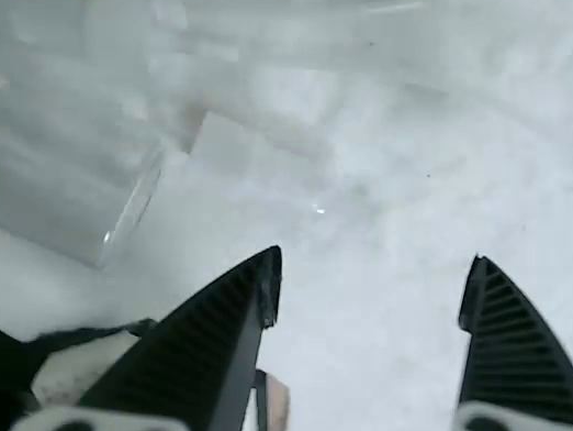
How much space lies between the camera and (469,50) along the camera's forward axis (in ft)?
0.417

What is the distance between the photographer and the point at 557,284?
0.531 feet

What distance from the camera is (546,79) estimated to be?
12.8cm

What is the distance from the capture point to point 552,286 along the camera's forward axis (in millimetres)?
162

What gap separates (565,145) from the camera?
5.31 inches

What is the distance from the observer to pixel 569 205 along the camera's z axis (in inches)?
5.68
